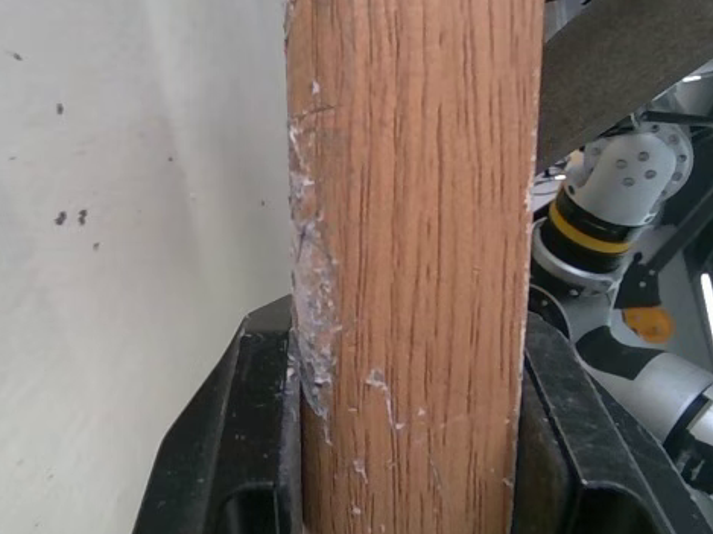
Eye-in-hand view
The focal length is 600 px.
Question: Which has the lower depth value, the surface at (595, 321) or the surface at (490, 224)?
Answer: The surface at (490, 224)

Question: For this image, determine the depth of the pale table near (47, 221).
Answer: 152 mm

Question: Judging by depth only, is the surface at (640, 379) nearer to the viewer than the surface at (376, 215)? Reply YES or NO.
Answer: NO

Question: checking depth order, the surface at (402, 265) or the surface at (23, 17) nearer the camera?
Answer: The surface at (402, 265)

